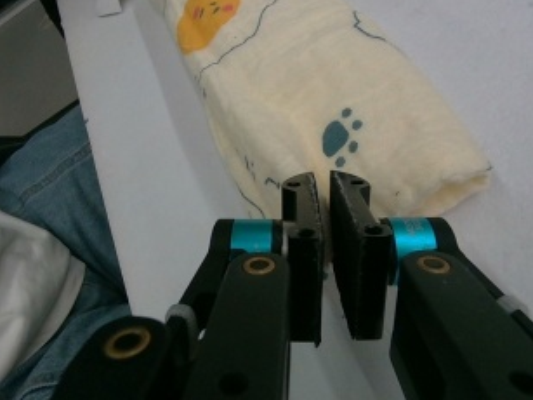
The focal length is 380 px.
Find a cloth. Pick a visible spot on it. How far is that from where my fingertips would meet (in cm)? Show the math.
Where the fingertips would meet: pixel (312, 220), depth ≈ 11.2 cm
Cloth: pixel (322, 103), depth ≈ 14.7 cm
Ahead = object depth − fingertip depth = 14.7 − 11.2 = 3.5 cm
Right of the fingertips ≈ 0.7 cm
Down from the fingertips ≈ -4.3 cm
Distance = √(ahead² + right² + down²) = √(3.5² + 0.7² + (-4.3)²) = 5.6 cm
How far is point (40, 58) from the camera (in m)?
1.789
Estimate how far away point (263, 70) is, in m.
0.166
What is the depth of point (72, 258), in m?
0.318
